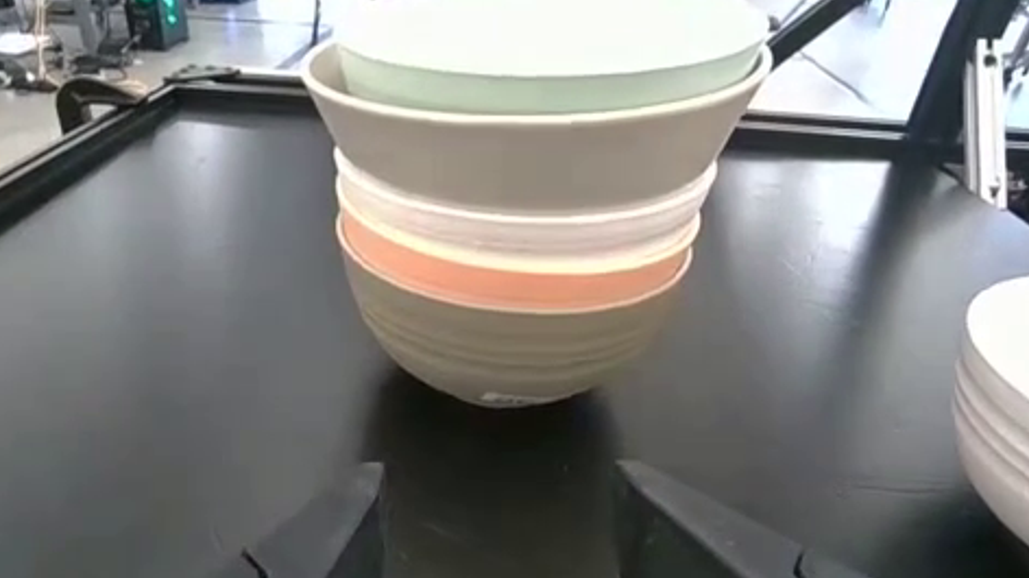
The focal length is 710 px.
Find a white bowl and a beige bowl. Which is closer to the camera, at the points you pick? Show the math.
White bowl: pixel (502, 44), depth ~ 29.7 cm
Beige bowl: pixel (578, 162), depth ~ 21.0 cm
Depths: 21.0 < 29.7
Closer: beige bowl
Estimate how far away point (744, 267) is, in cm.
45.7
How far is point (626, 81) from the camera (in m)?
0.20
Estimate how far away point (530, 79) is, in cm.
19.6
